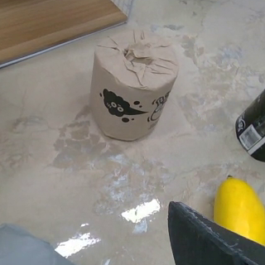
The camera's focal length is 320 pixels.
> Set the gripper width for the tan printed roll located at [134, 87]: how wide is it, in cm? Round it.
The tan printed roll located at [134, 87]: about 10 centimeters.
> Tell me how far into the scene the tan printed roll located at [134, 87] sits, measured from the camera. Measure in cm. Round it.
About 37 centimeters.
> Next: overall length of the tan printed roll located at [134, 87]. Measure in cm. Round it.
About 15 centimeters.
